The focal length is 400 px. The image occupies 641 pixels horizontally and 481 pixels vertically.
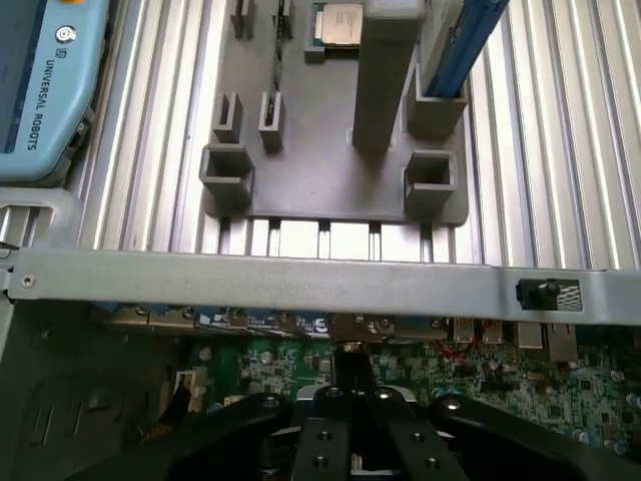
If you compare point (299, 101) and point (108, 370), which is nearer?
point (108, 370)

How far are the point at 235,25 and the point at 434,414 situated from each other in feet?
1.14

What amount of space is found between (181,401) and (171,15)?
352 mm

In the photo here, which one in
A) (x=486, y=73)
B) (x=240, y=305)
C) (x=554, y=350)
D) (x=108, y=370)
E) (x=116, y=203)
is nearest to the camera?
(x=240, y=305)

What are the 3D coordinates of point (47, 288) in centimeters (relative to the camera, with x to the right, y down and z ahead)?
(-8.7, 1.4, 12.5)

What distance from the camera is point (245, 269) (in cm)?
12.5

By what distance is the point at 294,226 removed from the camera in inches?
12.27

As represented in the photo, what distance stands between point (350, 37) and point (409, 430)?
33.2cm

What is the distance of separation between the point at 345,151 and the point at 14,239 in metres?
0.27

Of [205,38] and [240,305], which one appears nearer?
[240,305]

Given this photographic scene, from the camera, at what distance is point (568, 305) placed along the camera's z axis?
0.12m

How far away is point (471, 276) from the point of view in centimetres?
12.3

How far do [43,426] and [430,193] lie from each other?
0.25 m

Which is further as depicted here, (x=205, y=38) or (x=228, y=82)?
(x=205, y=38)

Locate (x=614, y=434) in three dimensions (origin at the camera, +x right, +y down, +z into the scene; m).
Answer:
(0.183, 0.118, 0.243)

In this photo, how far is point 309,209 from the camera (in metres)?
0.31

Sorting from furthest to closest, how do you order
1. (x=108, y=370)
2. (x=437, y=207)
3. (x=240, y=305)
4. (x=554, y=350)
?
(x=437, y=207)
(x=554, y=350)
(x=108, y=370)
(x=240, y=305)

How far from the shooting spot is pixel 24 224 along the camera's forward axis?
1.026 ft

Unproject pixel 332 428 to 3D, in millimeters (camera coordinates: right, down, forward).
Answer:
(3, 42, 89)

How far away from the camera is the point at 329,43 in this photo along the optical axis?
1.099ft

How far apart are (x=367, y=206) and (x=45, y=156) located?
0.825ft

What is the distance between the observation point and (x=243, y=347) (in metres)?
0.27

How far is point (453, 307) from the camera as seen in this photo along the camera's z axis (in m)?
0.12
